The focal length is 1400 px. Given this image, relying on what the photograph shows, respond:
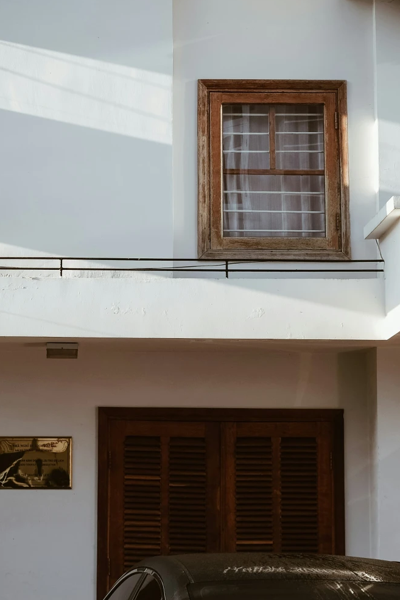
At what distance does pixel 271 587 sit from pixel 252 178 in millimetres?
5517

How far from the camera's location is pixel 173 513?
38.5 feet

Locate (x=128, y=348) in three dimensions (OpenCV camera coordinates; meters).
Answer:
(-0.59, 0.40, 11.57)

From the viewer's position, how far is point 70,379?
11.6 meters

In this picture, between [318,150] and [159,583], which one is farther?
[318,150]

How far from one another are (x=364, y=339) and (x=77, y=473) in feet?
8.64

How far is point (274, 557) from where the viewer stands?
7.02 metres

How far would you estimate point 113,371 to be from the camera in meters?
11.6

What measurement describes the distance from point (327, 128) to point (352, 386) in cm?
217

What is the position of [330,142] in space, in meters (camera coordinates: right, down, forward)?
(1.06, -1.28, 11.37)

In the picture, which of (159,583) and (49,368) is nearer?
(159,583)

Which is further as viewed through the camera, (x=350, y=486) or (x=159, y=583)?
(x=350, y=486)

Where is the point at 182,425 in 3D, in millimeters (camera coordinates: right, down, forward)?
(-147, 1029, 11738)

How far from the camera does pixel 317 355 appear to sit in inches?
468

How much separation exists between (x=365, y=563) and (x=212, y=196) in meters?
4.76

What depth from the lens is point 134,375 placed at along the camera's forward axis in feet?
38.3

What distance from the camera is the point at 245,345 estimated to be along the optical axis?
36.9 ft

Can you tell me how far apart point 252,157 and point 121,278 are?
5.58 feet

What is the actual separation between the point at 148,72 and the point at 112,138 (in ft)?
2.00

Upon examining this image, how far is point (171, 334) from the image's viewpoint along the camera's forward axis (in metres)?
10.3

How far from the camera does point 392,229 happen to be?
10.4 meters
